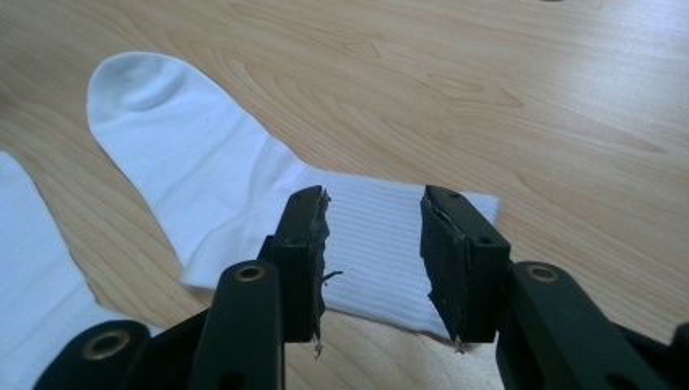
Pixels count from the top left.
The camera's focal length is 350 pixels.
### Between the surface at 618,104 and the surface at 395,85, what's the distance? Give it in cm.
12.9

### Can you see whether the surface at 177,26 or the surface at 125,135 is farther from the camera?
surface at 177,26

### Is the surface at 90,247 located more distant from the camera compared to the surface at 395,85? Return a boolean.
False

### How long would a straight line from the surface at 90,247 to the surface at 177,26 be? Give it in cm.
20.1

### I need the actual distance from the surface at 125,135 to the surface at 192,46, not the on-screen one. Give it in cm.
9.8

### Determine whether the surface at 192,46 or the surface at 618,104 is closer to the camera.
surface at 618,104

